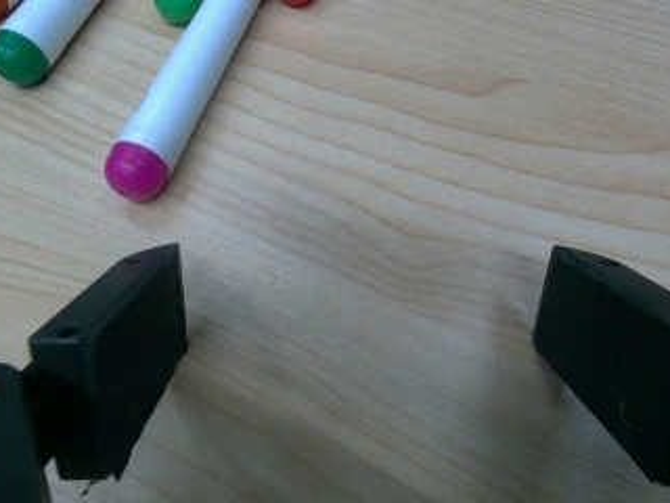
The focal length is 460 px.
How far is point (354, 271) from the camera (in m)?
0.111
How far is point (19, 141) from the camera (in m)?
0.131
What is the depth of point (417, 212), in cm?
11.8
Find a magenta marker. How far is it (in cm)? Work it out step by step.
Location: (147, 149)
Edges: (155, 79), (205, 105)
Size in pixels = √((205 - 155)² + (105 - 79)²) = 56 px
Actual size ≈ 1.5 cm
Depth = focal length · actual size / size in pixels = 460 · 1.5 / 56 = 12.3 cm
